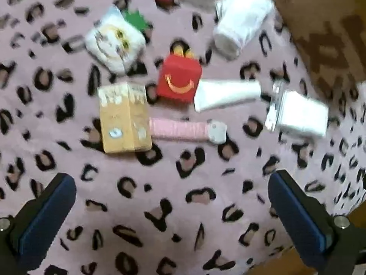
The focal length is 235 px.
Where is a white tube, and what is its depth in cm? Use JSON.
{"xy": [228, 94], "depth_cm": 35.5}
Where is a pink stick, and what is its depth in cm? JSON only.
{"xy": [178, 129], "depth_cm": 33.6}
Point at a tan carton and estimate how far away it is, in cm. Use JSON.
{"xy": [123, 119], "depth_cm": 29.7}
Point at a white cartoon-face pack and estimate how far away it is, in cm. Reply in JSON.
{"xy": [116, 43], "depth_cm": 32.1}
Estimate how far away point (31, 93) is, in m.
0.309
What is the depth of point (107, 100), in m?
0.308
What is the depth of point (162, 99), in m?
0.342
